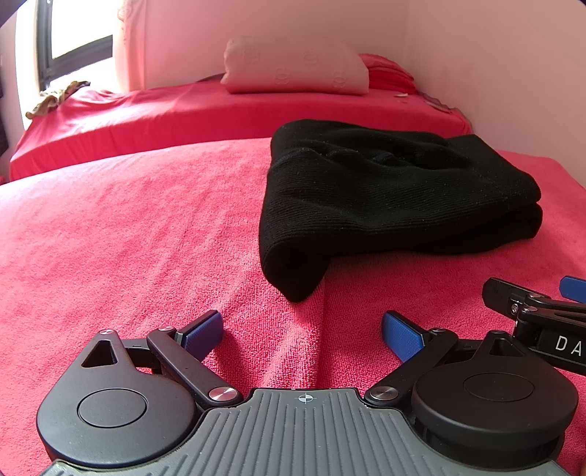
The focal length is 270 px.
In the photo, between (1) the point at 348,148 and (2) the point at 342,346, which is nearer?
(2) the point at 342,346

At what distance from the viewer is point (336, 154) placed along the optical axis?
0.211 meters

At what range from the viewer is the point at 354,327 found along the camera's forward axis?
0.493ft

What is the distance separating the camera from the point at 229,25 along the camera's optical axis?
991mm

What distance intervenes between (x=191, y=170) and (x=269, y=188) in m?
0.158

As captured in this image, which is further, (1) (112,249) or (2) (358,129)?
(2) (358,129)

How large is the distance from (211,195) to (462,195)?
22.8cm

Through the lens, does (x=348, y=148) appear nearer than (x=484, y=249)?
No

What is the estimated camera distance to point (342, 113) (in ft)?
2.465

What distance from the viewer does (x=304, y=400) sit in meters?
0.064

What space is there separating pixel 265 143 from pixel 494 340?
35.5 cm

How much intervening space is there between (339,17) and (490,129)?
94.4 cm

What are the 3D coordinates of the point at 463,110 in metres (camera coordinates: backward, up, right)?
(-0.903, 0.579, 0.694)

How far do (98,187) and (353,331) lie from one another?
1.101 ft

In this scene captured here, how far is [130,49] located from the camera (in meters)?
0.938

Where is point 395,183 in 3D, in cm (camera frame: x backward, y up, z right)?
(-20.2, 5.0, 7.5)

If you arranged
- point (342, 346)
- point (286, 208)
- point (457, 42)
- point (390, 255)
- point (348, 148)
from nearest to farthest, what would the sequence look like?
point (342, 346) < point (286, 208) < point (390, 255) < point (348, 148) < point (457, 42)

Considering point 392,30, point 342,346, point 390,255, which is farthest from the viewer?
point 392,30

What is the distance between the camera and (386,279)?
176mm

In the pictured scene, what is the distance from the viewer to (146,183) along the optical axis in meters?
0.274

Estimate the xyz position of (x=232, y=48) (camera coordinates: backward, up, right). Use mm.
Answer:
(-711, 656, -226)

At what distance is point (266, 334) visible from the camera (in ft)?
0.489

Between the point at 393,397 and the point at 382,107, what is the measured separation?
0.880 meters
